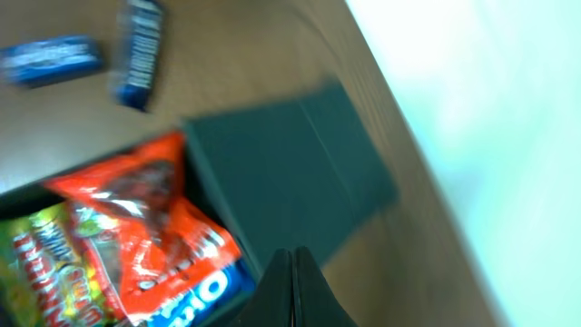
To list the blue Oreo pack @ (41, 63) ahead of the dark blue snack pack @ (142, 16) when naming things across the image from one edge to the other, which edge, right or left, do you begin at? Left
In the camera's view, would moving the gripper a little to the left bring it sideways nearer to the dark blue snack pack @ (142, 16)? Yes
In a per-half count of items, which half's total, left or right, does the blue Oreo pack @ (41, 63) add to? Left
